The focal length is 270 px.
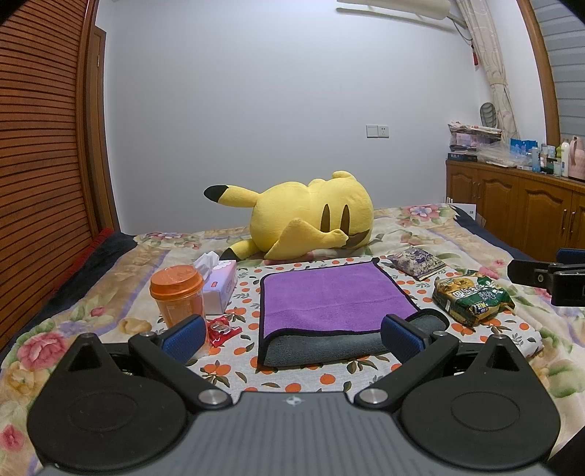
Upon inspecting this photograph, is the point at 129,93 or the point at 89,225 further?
the point at 129,93

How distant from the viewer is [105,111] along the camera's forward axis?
1.486 meters

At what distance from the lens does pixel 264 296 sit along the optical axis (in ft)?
1.868

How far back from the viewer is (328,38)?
1.482m

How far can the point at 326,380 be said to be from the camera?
33.9 centimetres

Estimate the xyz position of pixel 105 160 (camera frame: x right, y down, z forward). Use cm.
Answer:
(-140.0, -69.0, 156.1)

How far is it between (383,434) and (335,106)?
1.955 meters

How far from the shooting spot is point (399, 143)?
178.5 centimetres

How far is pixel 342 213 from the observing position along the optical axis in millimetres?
798

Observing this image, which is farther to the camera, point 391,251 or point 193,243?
point 193,243

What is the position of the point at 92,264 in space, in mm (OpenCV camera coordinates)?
(-652, 35, 696)

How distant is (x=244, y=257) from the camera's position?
85.2cm

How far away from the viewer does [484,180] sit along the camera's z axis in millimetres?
1425

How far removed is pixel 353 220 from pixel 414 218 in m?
0.470

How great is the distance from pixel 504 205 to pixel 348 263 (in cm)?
130.0

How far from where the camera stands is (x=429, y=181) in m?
1.896

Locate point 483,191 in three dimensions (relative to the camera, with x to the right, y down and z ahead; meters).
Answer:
(1.251, -0.411, 1.453)

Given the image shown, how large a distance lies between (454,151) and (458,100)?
1.537 ft

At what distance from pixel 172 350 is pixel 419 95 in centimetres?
222.1

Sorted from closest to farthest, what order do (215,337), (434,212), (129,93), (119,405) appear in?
(119,405), (215,337), (434,212), (129,93)

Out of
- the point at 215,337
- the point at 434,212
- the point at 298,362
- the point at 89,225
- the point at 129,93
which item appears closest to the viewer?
the point at 298,362

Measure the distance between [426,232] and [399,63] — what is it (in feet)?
4.930

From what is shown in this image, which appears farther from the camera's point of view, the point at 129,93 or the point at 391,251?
the point at 129,93
